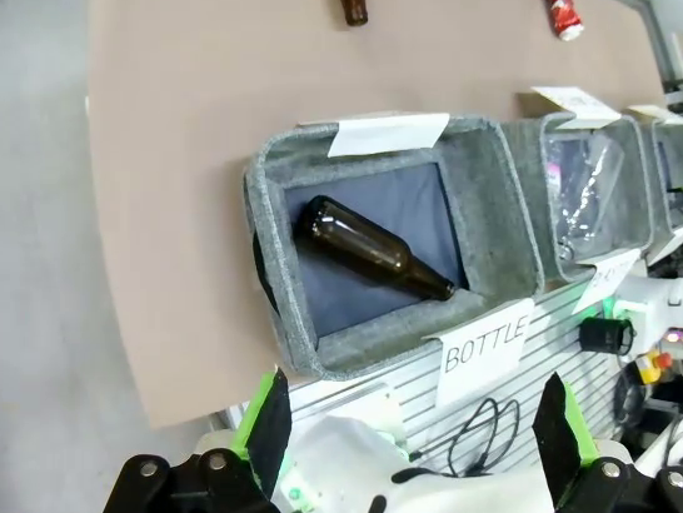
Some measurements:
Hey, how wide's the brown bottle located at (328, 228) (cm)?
5.2

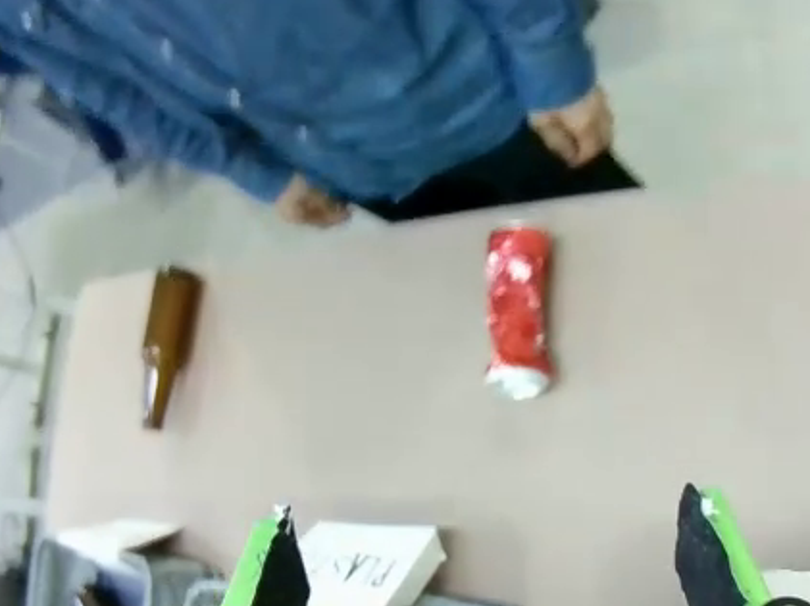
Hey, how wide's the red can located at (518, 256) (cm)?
4.4

